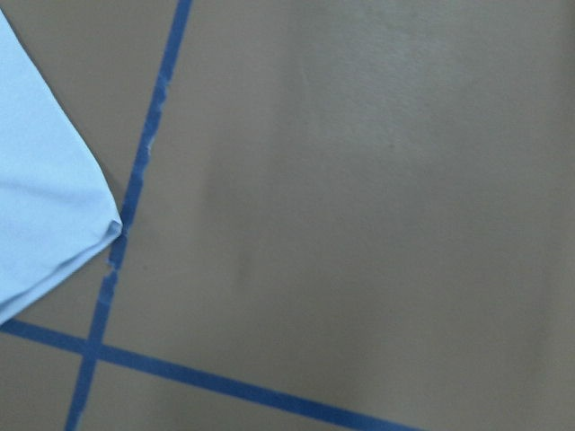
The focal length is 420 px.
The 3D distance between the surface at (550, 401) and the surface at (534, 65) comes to 20.2 centimetres.
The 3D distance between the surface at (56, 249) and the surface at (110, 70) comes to 12.5 centimetres.
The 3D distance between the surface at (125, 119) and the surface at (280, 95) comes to 10.5 centimetres.
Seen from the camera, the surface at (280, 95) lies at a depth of 27.0 centimetres.
